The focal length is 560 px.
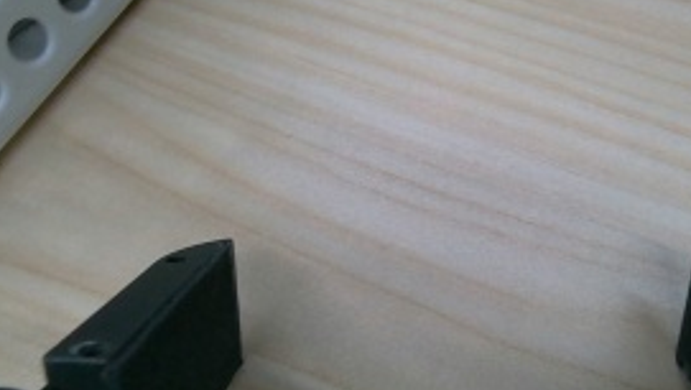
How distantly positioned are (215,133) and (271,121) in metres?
0.012

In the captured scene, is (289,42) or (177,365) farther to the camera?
(289,42)

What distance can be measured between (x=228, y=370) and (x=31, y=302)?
0.046 meters

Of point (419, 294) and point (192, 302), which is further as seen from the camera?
point (419, 294)

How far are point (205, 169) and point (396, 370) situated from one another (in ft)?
0.188

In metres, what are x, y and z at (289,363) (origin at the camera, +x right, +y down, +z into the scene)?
(-0.010, 0.031, 0.101)

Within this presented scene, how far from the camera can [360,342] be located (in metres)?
0.101

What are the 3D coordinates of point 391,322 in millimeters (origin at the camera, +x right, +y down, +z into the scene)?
(9, 24, 102)

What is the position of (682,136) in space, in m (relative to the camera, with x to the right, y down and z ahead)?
(0.072, -0.013, 0.112)

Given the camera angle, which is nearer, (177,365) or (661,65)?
(177,365)

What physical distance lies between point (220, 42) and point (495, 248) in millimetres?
79

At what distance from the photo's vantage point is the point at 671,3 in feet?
0.415

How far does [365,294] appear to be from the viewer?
4.12 inches

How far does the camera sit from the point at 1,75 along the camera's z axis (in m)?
0.119

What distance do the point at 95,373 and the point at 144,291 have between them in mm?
15

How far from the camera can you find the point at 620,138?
113mm

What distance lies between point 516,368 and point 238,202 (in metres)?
0.063

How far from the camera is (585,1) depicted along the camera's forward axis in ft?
0.424

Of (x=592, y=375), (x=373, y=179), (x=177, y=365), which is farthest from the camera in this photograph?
(x=373, y=179)

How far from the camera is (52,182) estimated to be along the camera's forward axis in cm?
12.3

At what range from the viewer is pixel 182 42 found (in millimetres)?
135

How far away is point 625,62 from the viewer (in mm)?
121

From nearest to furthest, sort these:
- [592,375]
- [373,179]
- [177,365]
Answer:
1. [177,365]
2. [592,375]
3. [373,179]
